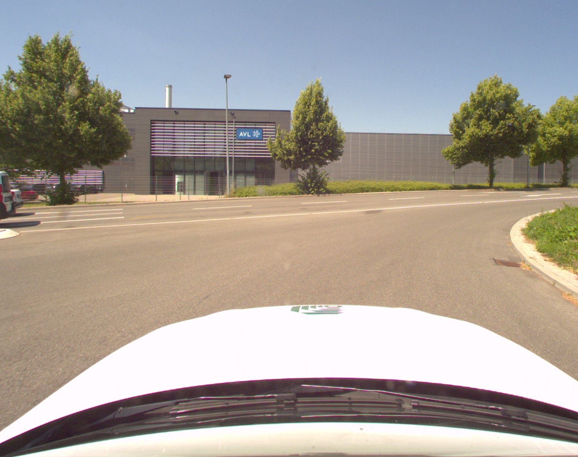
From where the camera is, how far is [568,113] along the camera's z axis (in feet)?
91.3

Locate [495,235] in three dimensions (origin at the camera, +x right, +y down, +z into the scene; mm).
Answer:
(6075, 212, 8966)

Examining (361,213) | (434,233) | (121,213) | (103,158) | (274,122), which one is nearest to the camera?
(434,233)

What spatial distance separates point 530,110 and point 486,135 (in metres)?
4.23

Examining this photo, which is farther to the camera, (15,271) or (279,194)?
(279,194)

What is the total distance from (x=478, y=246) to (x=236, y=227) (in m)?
7.04

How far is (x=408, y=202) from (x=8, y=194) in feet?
57.8

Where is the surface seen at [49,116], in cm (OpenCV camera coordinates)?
(-1210, -568, 1652)

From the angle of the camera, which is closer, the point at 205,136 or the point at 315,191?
the point at 315,191

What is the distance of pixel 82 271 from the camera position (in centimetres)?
598

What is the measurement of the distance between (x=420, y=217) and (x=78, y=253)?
1127cm

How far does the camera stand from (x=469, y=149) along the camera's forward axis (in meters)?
27.3

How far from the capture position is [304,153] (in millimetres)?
21990

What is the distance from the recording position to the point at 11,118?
54.9ft

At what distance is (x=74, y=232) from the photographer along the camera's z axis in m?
10.3

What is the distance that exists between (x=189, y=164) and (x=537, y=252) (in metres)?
45.3

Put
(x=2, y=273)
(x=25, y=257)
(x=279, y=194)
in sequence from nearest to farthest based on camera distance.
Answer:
(x=2, y=273) → (x=25, y=257) → (x=279, y=194)

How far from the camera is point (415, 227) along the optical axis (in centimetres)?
1020

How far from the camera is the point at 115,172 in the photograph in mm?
47200

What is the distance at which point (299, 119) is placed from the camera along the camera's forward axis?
21165 mm

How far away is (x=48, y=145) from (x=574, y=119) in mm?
43995

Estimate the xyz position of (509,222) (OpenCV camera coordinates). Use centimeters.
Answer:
(828, -22, 1133)

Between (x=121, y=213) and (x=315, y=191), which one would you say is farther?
(x=315, y=191)
